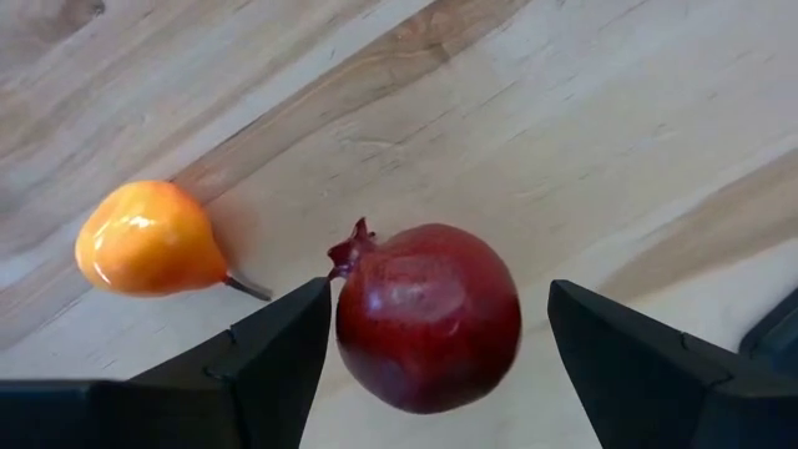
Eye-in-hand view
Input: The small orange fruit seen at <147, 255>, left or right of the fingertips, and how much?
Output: Left by 7 centimetres
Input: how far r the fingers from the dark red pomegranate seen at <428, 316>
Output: 2 centimetres
